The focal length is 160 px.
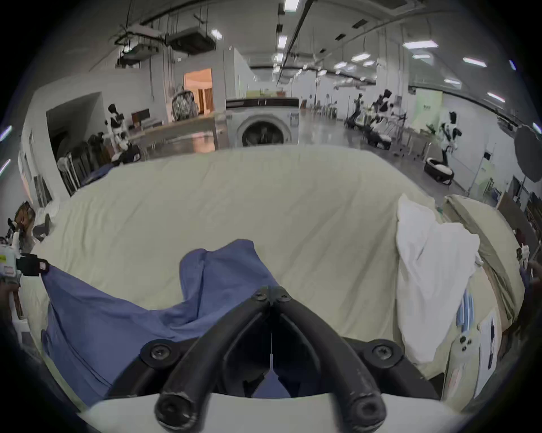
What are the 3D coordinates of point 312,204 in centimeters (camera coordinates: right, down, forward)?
(9.7, -2.9, 37.2)

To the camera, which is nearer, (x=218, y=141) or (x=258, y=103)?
(x=258, y=103)

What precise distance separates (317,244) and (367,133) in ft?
13.768

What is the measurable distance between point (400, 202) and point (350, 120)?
21.348ft

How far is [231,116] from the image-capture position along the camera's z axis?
1079 millimetres

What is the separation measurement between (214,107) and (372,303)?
21.651ft

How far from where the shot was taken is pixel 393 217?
33.0 cm

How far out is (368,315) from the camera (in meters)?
0.175

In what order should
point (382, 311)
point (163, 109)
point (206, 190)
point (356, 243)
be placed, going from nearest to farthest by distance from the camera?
1. point (382, 311)
2. point (356, 243)
3. point (206, 190)
4. point (163, 109)

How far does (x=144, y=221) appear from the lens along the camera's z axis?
1.096 feet

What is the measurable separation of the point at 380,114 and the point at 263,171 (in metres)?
4.120

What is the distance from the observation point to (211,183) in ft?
1.511

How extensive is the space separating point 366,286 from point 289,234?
16.8cm

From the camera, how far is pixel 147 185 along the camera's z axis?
0.487m

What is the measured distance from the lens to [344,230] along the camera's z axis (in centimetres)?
30.5

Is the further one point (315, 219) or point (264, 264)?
point (315, 219)

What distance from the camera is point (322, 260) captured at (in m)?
0.256

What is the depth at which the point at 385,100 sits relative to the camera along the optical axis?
7.926 feet

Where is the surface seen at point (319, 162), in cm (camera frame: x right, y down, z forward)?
(18.6, -20.6, 57.3)

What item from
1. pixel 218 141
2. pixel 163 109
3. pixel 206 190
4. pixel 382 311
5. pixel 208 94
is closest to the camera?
pixel 382 311

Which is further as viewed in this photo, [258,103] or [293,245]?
[258,103]

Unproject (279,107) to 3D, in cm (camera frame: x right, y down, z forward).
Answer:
(6.1, -83.1, 104.5)

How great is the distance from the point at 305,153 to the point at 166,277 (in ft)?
2.173
